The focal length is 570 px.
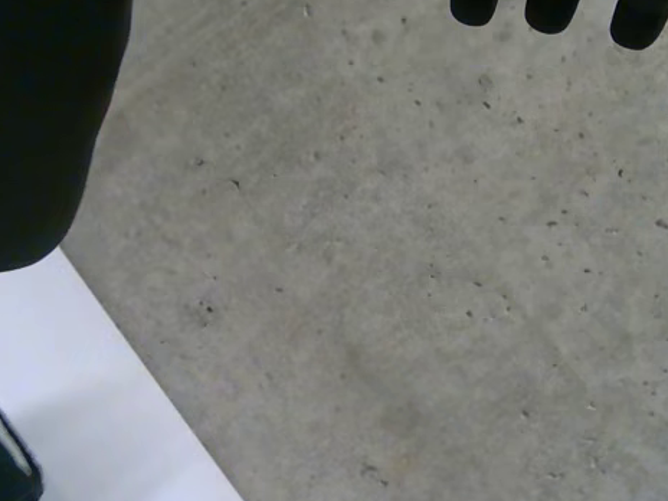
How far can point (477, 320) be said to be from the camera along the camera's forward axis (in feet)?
1.638

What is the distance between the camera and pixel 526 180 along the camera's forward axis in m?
0.493

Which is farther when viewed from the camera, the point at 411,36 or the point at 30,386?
the point at 411,36

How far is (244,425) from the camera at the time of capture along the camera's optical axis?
527 millimetres

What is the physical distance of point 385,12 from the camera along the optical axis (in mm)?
508

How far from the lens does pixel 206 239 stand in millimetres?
530

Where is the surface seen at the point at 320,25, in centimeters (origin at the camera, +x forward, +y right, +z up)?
(51.5, -1.2, 20.8)

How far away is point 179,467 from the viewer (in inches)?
18.70

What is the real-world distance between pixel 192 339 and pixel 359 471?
7.56 inches

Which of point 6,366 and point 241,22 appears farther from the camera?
point 241,22

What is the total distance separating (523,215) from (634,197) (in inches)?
3.88

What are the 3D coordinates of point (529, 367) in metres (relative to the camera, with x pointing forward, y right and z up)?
(0.494, 0.172, -0.103)

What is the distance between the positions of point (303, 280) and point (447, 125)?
19.0cm

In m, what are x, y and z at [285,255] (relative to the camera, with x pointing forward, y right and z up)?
(0.521, -0.043, -0.004)

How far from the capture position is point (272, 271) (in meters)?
0.523

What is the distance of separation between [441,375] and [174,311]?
0.815ft

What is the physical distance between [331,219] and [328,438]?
19.6 cm

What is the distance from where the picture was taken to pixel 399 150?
50.7cm

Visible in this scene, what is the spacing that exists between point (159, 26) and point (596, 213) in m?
0.438

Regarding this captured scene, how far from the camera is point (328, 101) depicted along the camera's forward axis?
1.689 feet

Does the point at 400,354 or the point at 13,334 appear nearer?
the point at 13,334
